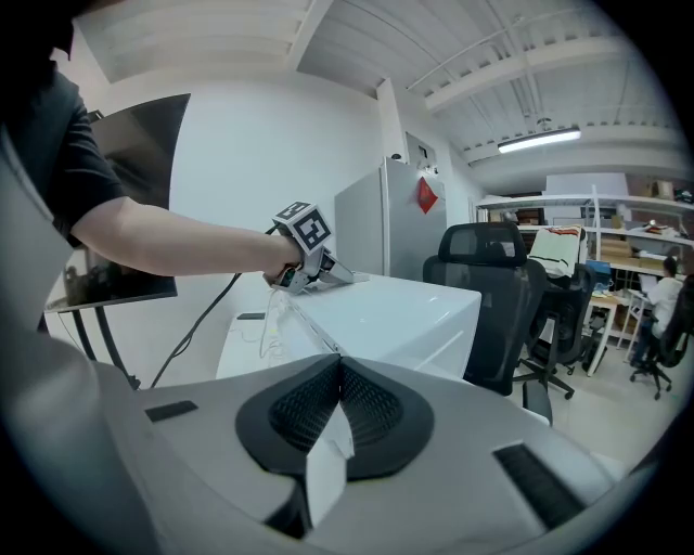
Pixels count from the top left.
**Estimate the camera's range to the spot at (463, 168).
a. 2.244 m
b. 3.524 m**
a. 2.244 m

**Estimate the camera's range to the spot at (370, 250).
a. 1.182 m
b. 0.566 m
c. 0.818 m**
c. 0.818 m

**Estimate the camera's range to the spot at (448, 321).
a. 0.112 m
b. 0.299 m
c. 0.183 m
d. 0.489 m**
c. 0.183 m

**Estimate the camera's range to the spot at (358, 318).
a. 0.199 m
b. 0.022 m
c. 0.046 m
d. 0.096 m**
a. 0.199 m

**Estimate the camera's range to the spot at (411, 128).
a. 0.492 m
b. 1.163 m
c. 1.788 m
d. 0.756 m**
b. 1.163 m

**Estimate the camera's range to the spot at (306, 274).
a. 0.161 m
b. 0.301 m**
b. 0.301 m

